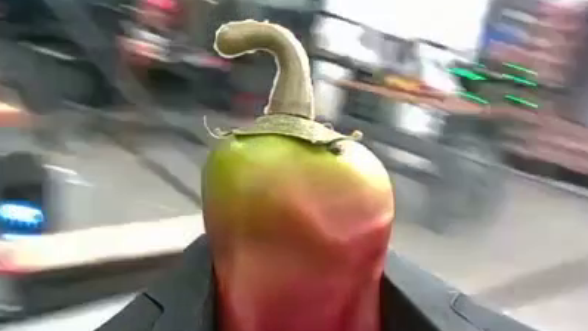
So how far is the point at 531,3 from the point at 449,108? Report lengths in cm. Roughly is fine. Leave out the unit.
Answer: 109
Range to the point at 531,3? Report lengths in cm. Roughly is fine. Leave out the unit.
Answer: 388
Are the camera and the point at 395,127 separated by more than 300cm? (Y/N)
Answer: Y
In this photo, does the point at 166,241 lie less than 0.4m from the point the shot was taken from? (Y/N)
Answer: N
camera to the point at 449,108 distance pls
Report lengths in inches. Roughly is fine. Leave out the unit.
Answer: 145
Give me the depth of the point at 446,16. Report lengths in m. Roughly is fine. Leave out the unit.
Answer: 4.10
